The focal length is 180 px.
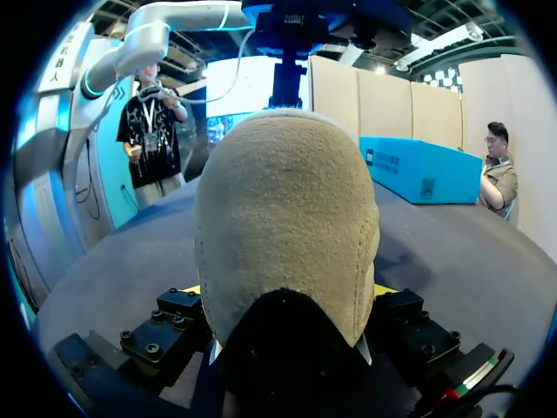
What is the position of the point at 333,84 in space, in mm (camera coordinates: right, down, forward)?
(478, -1439, 1635)

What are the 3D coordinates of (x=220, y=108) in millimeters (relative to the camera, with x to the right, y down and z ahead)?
(-715, -1077, 1547)

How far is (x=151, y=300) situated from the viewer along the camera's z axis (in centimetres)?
12.5

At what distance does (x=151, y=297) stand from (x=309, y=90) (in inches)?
78.56

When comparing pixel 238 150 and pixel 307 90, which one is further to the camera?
pixel 307 90

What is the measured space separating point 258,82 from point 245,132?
75.54 inches

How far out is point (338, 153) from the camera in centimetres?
6.2

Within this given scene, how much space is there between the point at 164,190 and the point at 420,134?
293.1cm

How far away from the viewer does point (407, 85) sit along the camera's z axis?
5.449 ft

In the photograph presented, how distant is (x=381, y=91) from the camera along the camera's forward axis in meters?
1.739

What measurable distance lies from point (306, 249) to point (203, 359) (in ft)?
0.358

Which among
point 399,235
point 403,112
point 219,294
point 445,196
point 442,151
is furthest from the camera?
point 403,112

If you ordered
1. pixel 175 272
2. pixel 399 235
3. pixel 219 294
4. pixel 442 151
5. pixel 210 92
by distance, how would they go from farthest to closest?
pixel 210 92
pixel 442 151
pixel 399 235
pixel 175 272
pixel 219 294

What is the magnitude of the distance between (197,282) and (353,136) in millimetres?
2225

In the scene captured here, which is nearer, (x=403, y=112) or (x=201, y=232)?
(x=201, y=232)

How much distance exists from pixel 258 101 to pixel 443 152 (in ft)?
5.671

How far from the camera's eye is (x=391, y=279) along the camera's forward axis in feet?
0.504

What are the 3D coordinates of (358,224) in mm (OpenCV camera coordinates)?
(24, 4, 63)

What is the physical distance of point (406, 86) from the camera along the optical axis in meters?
1.667

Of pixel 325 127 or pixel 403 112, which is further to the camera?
pixel 403 112

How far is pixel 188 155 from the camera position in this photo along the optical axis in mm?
2082

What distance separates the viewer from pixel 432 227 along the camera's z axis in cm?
24.1

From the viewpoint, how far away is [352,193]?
0.205 feet
